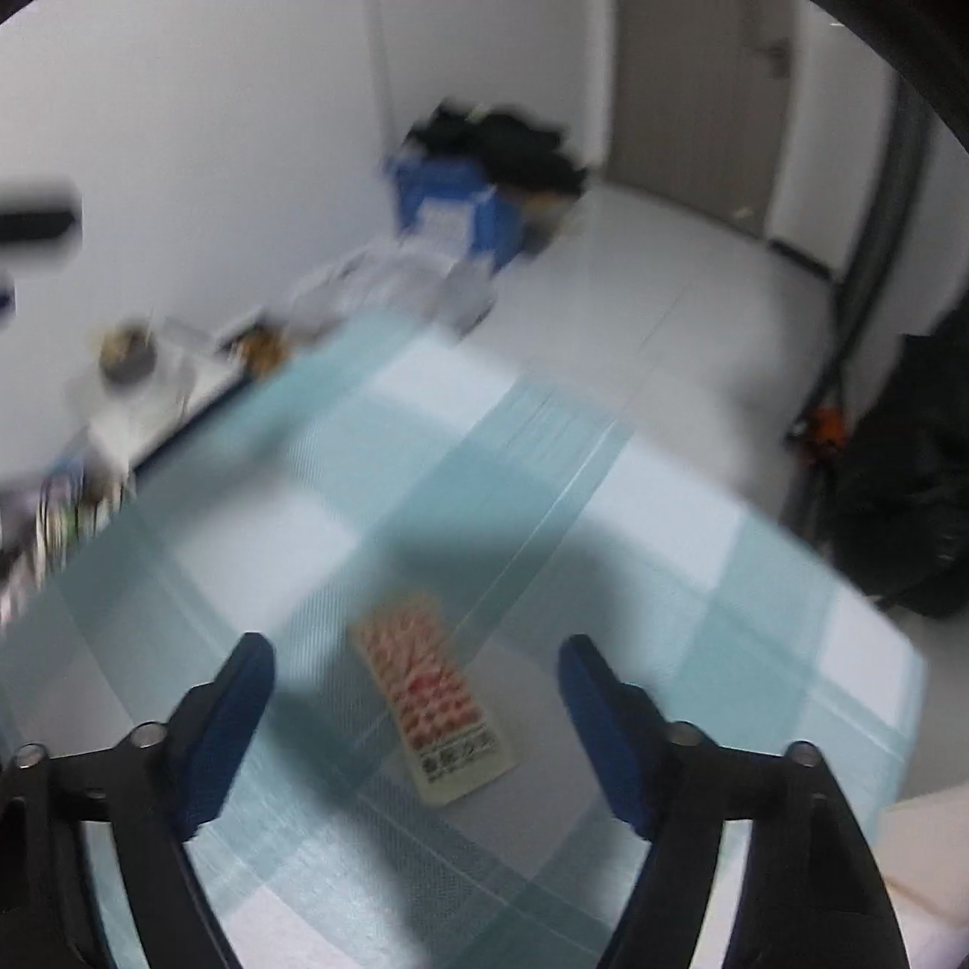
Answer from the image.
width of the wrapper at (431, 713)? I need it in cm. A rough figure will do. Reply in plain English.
The true width of the wrapper at (431, 713) is 3 centimeters.
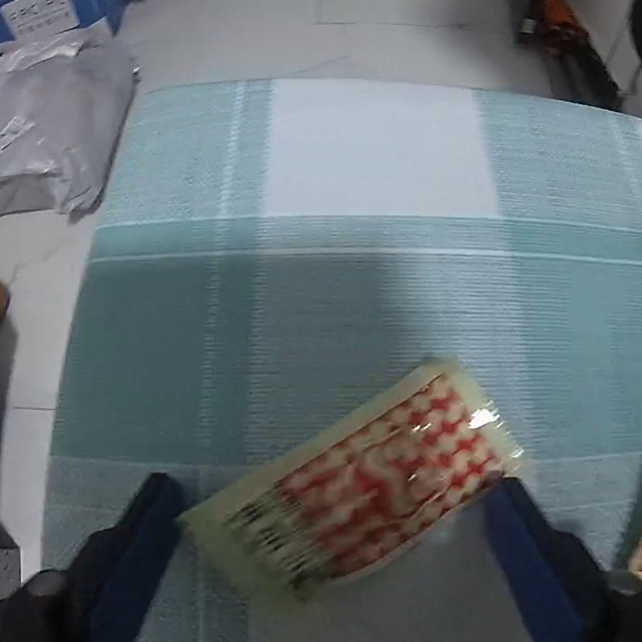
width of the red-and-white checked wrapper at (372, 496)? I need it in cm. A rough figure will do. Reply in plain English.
The true width of the red-and-white checked wrapper at (372, 496) is 3 centimeters.
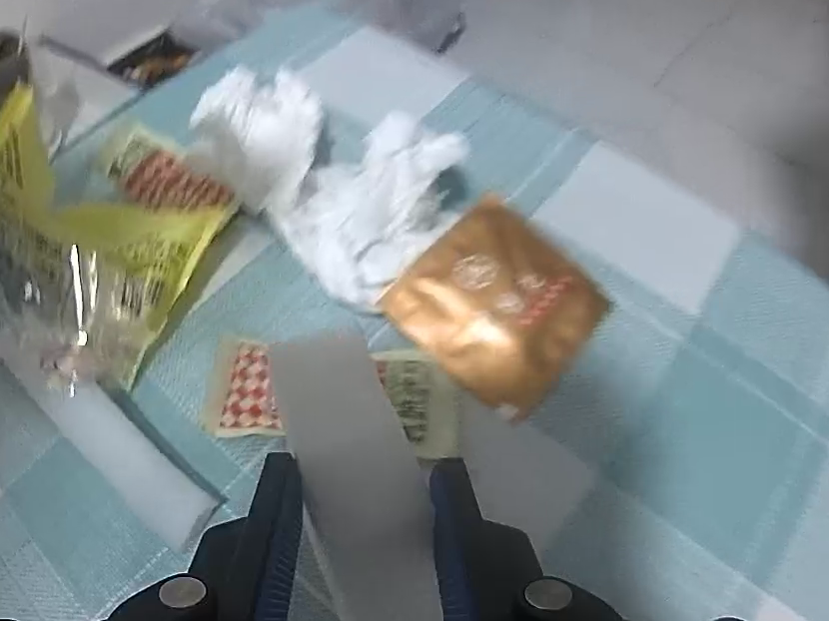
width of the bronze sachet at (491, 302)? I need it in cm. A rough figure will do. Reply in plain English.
The true width of the bronze sachet at (491, 302) is 6 centimeters.
